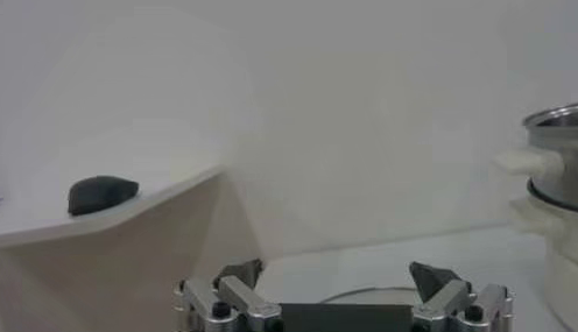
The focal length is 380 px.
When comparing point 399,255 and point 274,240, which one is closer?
point 399,255

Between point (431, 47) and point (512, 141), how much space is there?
8.52 inches

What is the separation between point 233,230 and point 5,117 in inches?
21.93

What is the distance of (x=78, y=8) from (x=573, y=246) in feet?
2.93

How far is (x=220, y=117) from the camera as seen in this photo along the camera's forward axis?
76.1cm

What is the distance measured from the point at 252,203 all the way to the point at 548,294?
0.53 metres

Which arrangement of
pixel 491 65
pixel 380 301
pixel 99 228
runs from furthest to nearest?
pixel 491 65, pixel 380 301, pixel 99 228

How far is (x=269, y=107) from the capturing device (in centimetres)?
73.3

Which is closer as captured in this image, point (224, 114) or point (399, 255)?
point (399, 255)

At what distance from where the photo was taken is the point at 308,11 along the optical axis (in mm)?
677

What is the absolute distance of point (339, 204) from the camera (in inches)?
29.11

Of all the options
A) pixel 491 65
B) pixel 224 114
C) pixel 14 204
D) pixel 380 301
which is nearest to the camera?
pixel 380 301

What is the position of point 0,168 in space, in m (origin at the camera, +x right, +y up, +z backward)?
(-0.647, -0.006, -0.917)

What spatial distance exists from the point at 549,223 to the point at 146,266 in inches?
31.53

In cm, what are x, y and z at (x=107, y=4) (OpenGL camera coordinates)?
(-34.4, 30.8, -76.6)

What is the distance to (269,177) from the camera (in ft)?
2.50

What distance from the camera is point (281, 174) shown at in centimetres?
75.7

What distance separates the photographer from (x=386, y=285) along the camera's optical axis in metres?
0.56

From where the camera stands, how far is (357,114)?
69.5 centimetres

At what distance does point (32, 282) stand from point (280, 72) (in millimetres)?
801

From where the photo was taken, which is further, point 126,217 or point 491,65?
point 491,65

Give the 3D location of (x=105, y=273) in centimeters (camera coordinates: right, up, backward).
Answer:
(-42.1, -24.8, -91.4)

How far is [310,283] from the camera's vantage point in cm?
62.7
